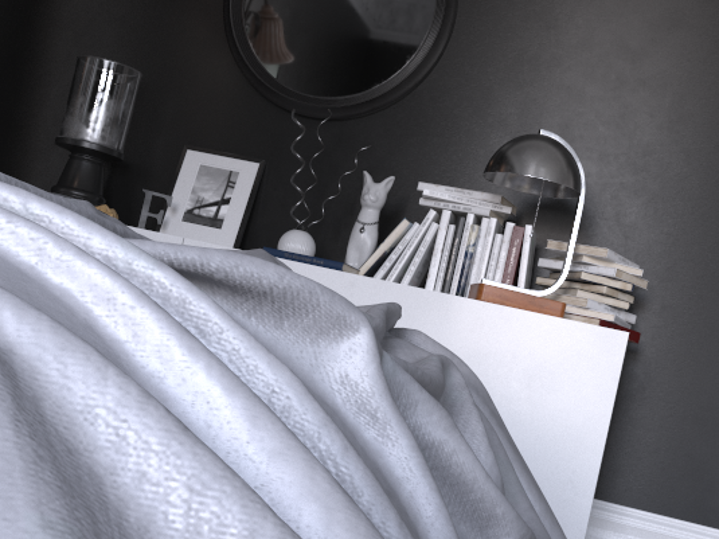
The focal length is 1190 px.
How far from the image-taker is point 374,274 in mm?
4211

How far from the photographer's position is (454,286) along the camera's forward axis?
4.05 metres

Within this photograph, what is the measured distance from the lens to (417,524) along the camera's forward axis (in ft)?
4.08

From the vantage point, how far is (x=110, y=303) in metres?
0.80

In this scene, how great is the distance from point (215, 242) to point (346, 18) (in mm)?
995

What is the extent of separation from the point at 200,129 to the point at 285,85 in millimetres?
384

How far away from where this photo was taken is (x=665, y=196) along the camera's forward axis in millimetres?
4284

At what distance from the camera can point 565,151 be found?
12.4 ft

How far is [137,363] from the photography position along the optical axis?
0.78 meters

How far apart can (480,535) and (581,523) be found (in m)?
2.18

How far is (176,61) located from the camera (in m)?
4.75

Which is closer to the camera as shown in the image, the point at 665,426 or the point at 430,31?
the point at 665,426

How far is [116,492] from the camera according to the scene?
0.63 m

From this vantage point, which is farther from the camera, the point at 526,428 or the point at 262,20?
the point at 262,20

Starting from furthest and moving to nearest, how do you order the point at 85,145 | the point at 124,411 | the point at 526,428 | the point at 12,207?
the point at 85,145, the point at 526,428, the point at 12,207, the point at 124,411

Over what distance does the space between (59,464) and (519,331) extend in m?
3.15

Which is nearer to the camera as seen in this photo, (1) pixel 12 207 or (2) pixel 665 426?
(1) pixel 12 207

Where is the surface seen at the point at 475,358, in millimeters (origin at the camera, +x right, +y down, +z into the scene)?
(359, 276, 3702)

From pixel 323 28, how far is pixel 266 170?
1.91 feet

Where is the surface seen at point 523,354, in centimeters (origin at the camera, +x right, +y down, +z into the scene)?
(51, 26, 367)

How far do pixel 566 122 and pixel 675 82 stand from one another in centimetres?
41

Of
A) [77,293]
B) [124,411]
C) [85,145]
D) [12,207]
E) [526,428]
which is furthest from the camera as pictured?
[85,145]

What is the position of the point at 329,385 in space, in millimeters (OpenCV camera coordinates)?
(-32, 126, 1292)
